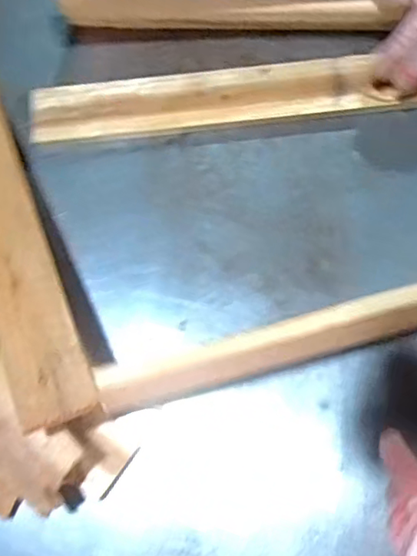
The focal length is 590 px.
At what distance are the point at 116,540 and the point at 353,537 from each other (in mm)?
207

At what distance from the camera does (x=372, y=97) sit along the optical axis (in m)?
0.592

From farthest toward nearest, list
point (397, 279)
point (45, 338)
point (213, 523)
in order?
point (397, 279) → point (213, 523) → point (45, 338)

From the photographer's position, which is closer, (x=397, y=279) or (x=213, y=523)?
(x=213, y=523)

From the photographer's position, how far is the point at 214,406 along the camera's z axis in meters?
0.546

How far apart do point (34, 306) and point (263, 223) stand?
0.759 feet

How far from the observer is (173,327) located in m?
0.557

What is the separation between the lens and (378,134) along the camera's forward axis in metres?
0.595

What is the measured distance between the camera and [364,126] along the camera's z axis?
23.42 inches

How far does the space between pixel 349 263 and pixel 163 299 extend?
183mm

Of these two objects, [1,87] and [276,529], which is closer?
[276,529]

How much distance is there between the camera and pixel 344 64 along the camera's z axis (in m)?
0.595

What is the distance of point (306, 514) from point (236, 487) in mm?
66

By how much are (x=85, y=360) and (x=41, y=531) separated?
17.4 centimetres

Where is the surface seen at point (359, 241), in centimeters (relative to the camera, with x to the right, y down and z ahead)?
(14.8, -3.6, 57.7)

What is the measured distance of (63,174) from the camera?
1.983 ft

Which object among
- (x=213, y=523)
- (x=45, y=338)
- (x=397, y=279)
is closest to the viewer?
(x=45, y=338)

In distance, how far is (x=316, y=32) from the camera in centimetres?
62.8

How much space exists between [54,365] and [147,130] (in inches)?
10.49

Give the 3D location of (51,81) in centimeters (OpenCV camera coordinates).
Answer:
(-16.7, -21.0, 64.2)

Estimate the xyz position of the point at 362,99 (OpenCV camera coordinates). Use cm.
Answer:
(15.4, -17.8, 59.3)

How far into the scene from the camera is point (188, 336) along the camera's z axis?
55.2 cm

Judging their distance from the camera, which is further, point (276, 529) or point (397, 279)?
point (397, 279)
